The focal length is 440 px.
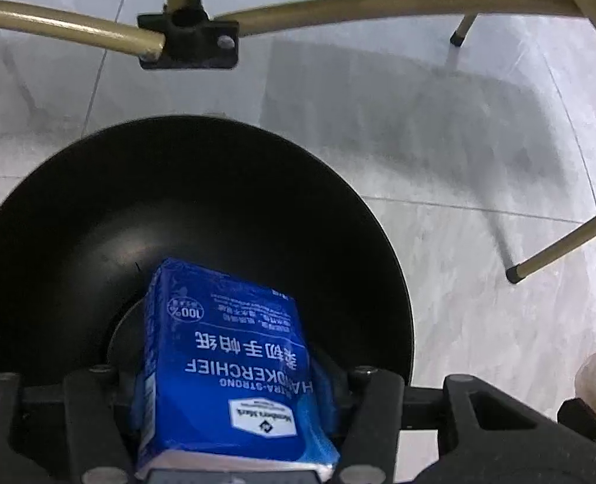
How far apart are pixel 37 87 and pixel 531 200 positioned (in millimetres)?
732

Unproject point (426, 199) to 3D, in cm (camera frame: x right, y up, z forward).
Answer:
(16.8, 5.5, 55.3)

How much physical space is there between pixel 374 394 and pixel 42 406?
0.077 m

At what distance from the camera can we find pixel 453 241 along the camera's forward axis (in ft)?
1.771

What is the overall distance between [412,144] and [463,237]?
0.143 m

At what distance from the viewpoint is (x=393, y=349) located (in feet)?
0.663

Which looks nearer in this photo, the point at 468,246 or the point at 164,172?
the point at 164,172

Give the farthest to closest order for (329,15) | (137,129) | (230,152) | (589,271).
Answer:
1. (589,271)
2. (230,152)
3. (137,129)
4. (329,15)

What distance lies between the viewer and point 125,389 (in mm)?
100

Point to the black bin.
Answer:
[179,203]

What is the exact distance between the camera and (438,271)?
0.520 meters

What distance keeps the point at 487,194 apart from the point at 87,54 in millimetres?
603

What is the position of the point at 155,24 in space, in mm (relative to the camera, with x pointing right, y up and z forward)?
(-63, 101, 177)

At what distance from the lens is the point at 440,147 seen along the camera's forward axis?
0.590m

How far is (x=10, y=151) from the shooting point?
466mm

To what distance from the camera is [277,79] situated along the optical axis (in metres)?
0.575

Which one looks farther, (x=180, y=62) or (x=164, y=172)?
(x=164, y=172)

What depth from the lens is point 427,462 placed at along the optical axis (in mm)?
439
